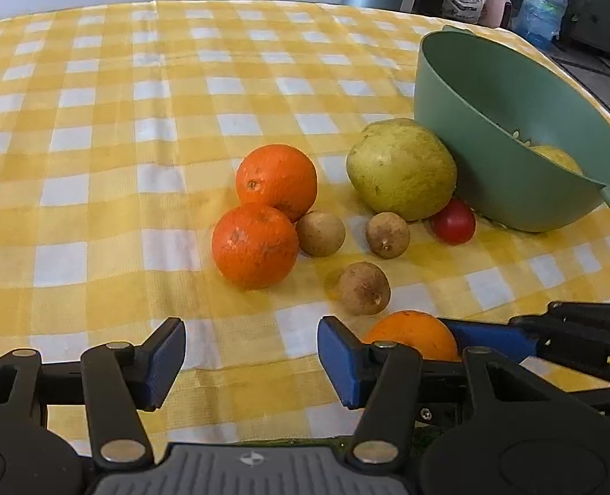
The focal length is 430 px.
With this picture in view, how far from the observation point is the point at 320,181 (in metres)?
0.291

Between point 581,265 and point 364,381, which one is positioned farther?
point 581,265

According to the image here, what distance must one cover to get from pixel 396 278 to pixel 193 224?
123mm

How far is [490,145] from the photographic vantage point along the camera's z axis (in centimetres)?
24.4

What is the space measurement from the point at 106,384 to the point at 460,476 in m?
0.070

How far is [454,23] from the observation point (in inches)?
24.48

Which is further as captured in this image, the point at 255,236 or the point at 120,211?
the point at 120,211

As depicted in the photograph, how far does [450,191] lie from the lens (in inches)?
10.09

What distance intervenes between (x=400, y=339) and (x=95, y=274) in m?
0.157

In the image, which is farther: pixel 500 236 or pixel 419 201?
pixel 500 236

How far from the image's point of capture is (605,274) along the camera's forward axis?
30.1 cm

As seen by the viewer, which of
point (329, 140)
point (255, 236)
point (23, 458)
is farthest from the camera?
point (329, 140)

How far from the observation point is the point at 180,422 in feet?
0.565

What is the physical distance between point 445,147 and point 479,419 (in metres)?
0.219

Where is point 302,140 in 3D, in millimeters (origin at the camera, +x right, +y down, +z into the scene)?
(-1, -81, 317)

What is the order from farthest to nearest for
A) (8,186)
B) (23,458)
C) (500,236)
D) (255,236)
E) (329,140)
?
(329,140)
(500,236)
(8,186)
(255,236)
(23,458)

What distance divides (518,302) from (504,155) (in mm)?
96

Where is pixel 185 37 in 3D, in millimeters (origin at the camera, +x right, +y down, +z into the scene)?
(-118, -217, 393)

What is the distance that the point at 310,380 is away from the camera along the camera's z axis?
0.657 ft

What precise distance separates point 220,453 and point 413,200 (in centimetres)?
21.2

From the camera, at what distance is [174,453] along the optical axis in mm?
60

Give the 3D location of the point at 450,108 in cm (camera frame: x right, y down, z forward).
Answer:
(9.6, -8.8, 25.7)

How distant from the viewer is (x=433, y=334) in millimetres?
188
